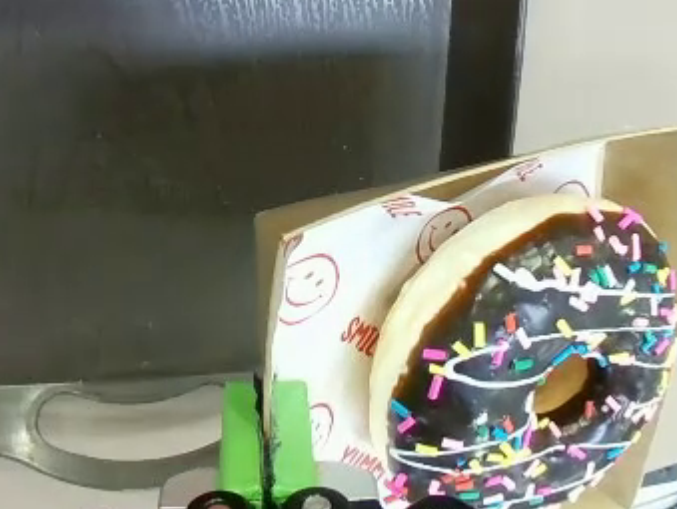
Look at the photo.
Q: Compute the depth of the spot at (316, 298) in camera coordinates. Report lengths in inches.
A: 5.9
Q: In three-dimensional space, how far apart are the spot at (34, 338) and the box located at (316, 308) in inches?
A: 6.9
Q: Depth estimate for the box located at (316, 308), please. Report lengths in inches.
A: 6.0
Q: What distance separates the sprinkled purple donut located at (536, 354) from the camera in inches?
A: 6.2
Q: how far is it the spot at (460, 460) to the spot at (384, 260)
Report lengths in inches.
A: 2.0
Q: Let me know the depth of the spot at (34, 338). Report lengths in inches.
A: 11.0
